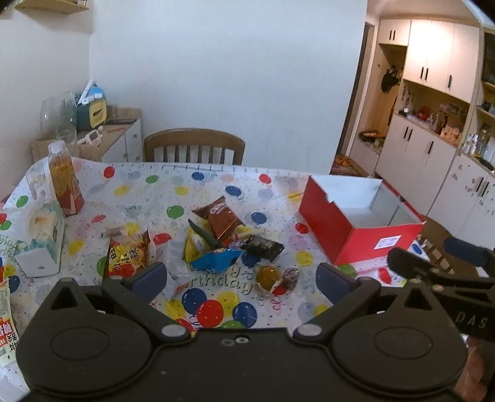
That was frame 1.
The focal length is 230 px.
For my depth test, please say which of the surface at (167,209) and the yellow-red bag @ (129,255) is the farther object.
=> The more distant is the surface at (167,209).
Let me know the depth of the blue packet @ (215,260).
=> It's roughly 37.0 centimeters from the lens.
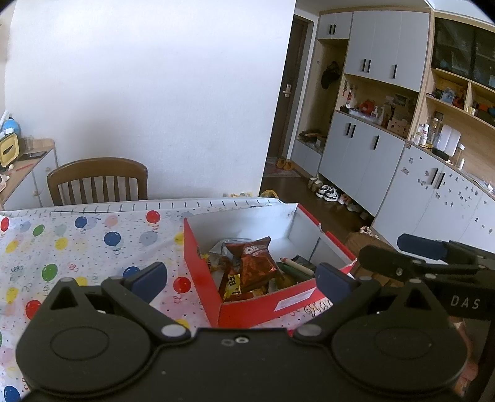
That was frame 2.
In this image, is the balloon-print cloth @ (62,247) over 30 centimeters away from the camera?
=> Yes
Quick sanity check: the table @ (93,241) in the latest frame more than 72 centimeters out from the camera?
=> No
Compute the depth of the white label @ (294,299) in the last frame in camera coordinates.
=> That's 35.2 centimeters.
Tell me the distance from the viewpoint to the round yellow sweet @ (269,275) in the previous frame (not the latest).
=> Approximately 38.0 centimeters.
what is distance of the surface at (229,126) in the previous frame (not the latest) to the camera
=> The surface at (229,126) in the previous frame (not the latest) sits about 126.4 centimeters away.
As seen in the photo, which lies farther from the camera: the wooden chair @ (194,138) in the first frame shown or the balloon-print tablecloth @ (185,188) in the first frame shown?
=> the wooden chair
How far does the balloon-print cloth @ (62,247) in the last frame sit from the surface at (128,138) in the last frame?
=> I'd say 79.7 centimeters.
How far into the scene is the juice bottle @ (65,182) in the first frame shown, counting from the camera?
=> Approximately 40.5 centimeters.
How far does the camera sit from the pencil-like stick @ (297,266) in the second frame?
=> Somewhere near 45.0 centimeters.
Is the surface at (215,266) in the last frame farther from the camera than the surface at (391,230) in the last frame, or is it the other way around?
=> Looks like the surface at (391,230) in the last frame.
